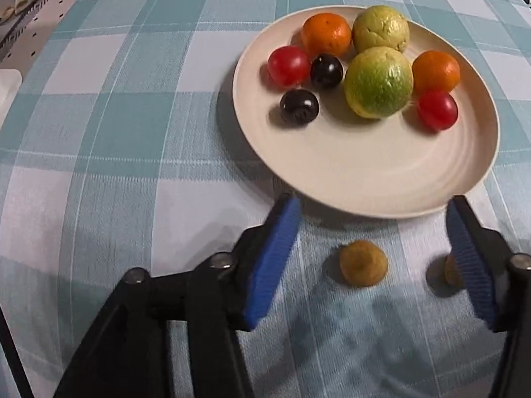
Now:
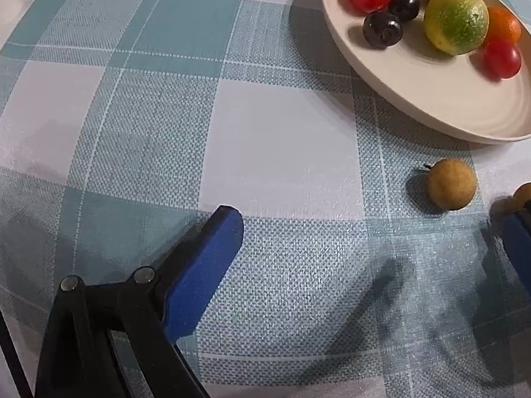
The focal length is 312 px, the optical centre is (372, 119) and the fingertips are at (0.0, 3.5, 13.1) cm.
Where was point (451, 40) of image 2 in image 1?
[368, 109]
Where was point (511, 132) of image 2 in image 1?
[449, 190]
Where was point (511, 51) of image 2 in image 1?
[444, 101]
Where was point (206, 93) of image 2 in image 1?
[149, 194]
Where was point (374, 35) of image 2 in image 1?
[289, 116]
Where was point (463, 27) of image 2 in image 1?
[378, 93]
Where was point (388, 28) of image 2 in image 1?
[301, 107]
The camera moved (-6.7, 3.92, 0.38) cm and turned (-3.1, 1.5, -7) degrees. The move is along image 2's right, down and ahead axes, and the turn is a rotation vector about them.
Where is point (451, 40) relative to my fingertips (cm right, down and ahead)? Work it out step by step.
In image 1: (368, 109)
Lens distortion: small
With the camera's turn undone = (368, 109) rotated by (3.1, -1.5, 7) degrees = (362, 91)
Parallax in x = 362 - 451 = -89 px
Pixels from centre = 362 - 372 = -10 px
Depth = (focal length · move right - pixels from centre · move ahead) / parallax = (312 · (-6.7) - (-10) · 0.38) / (-89) = (-2090.4 - (-3.8)) / (-89) = -2086.6 / (-89) = 23.4 cm
Right of the camera ≈ 6.2 cm
Down from the camera ≈ -6.2 cm
Offset = (right, down, depth) - fingertips = (6.2, -6.2, 23.4) - (0.0, 3.5, 13.1) = (6.2, -9.7, 10.3) cm
Between the fingers? no
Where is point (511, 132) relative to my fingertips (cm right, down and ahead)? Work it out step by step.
In image 1: (449, 190)
Lens distortion: too large to triangulate
Depth by eye ≈ 22.2 cm
Right of the camera ≈ 10.6 cm
Down from the camera ≈ 1.0 cm
Offset = (right, down, depth) - fingertips = (10.6, 1.0, 22.2) - (0.0, 3.5, 13.1) = (10.6, -2.5, 9.1) cm
Between the fingers? no
